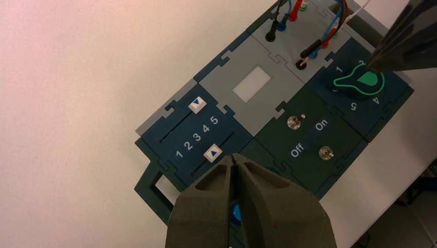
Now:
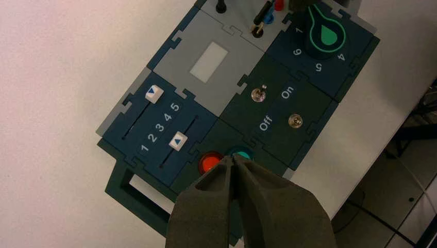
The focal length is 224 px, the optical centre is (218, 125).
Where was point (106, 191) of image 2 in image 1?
[135, 189]
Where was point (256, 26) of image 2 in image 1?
[301, 59]
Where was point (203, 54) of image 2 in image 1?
[247, 76]
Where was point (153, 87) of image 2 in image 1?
[198, 98]
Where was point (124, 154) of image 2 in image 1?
[159, 156]
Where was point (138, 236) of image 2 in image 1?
[148, 239]
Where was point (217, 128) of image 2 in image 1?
[251, 147]
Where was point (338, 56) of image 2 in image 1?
[373, 99]
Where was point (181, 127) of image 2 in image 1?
[217, 140]
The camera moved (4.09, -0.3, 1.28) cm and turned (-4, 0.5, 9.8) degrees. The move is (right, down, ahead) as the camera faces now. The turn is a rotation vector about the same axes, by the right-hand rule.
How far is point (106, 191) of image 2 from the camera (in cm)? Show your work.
In image 1: (135, 189)
Lens distortion: small
With the camera's turn undone = (135, 189) rotated by (4, -0.5, -9.8) degrees = (145, 186)
Parallax in x = 145 − 106 = 39 px
Pixels from centre = 145 − 218 = -73 px
Depth = (focal length × move right − pixels from centre × move ahead) / parallax = (224 × 4.09 − (-73) × 1.28) / 39 = (916.16 − (-93.44)) / 39 = 1009.6 / 39 = 25.9 cm
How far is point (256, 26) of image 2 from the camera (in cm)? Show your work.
In image 1: (301, 59)
Lens distortion: small
With the camera's turn undone = (301, 59) rotated by (4, -0.5, -9.8) degrees = (287, 28)
Parallax in x = 287 − 256 = 31 px
Pixels from centre = 287 − 218 = 69 px
Depth = (focal length × move right − pixels from centre × move ahead) / parallax = (224 × 4.09 − 69 × 1.28) / 31 = (916.16 − 88.32) / 31 = 827.84 / 31 = 26.7 cm
